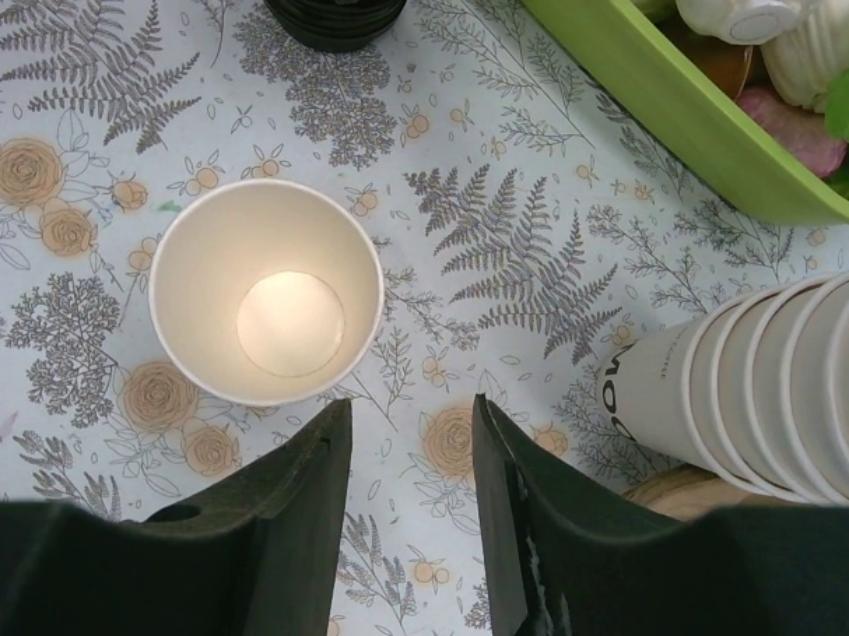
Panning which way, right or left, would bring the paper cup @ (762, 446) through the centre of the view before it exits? Right.
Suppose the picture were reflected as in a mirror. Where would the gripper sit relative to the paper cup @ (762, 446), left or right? Right.
